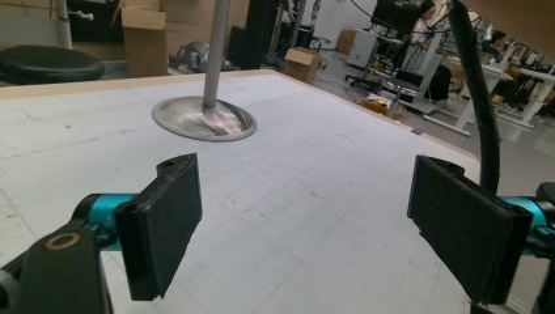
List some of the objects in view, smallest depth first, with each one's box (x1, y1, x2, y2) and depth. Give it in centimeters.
- white desk: [0, 71, 479, 314]; 28.1 cm
- metal pole stand: [152, 0, 257, 141]; 40.0 cm
- black office chair: [0, 44, 105, 85]; 92.6 cm
- brown cardboard box: [122, 0, 168, 77]; 187.4 cm
- brown cardboard box: [363, 98, 404, 120]; 285.1 cm
- brown cardboard box: [284, 47, 321, 84]; 291.3 cm
- brown cardboard box: [336, 30, 356, 55]; 442.9 cm

